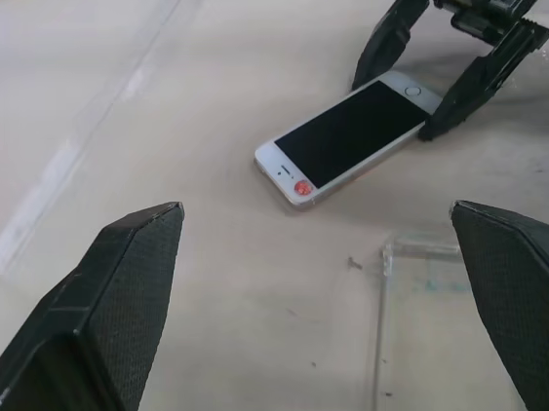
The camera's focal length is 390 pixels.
Along the viewing direction, how far away is point 346,399? 6.0 inches
Seen from the camera, which is farther off, point 440,167 or point 183,34? Point 183,34
When you look at this photo, can you tell me which of the two, point 305,77 or point 285,369, is positioned farther away from the camera that took it? Point 305,77
Which one is deeper in the image, point 302,248 or point 128,330? Point 302,248
Tell me the distance between point 128,330 and point 183,34. 12.4 inches
